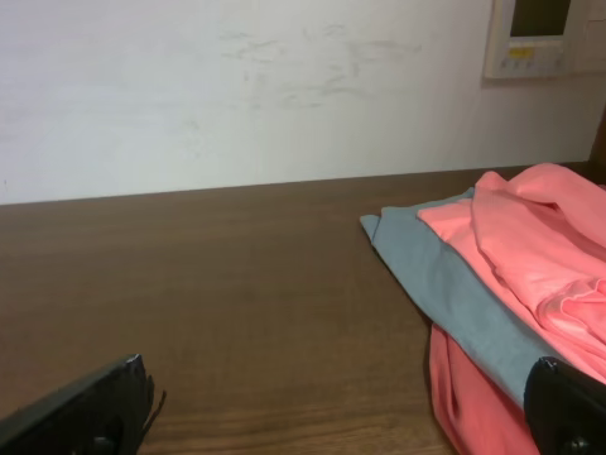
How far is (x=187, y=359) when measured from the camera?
33.0 centimetres

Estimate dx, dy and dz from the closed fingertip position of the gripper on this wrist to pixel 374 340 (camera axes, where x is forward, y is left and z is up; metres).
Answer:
(0.238, -0.051, -0.058)

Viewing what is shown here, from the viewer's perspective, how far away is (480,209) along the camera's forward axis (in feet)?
1.503

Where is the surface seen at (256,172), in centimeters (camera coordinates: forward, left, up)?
(62.0, 6.7, 8.2)

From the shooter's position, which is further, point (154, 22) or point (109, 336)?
point (154, 22)

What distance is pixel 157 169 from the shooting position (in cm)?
60.5

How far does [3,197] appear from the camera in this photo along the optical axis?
1.986 feet

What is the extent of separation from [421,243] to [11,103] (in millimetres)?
537

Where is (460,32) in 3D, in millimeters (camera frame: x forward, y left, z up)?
(548, -218, 271)

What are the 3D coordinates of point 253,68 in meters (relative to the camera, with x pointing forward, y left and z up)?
(0.551, 0.065, 0.211)

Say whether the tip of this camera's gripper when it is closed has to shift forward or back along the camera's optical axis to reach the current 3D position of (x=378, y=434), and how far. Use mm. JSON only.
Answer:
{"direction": "forward", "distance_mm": 166}

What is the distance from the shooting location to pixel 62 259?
474 mm

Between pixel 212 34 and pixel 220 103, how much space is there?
0.279 feet

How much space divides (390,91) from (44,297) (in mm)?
486

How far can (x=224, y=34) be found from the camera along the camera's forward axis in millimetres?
528

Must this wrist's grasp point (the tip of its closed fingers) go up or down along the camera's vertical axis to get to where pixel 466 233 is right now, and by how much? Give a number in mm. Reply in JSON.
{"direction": "up", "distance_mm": 28}

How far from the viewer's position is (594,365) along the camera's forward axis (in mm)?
255

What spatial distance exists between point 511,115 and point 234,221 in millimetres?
453

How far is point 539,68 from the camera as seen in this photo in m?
0.574

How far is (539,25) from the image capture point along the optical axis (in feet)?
1.782

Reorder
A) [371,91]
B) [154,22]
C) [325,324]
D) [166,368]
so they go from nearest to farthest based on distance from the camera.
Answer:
[166,368] → [325,324] → [154,22] → [371,91]

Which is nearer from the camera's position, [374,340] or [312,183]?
[374,340]

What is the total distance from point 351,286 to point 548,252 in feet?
0.618

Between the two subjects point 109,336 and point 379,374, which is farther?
point 109,336

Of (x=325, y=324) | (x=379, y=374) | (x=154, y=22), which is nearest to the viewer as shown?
(x=379, y=374)

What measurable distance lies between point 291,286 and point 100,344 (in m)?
0.169

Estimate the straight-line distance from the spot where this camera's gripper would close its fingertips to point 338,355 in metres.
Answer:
0.237
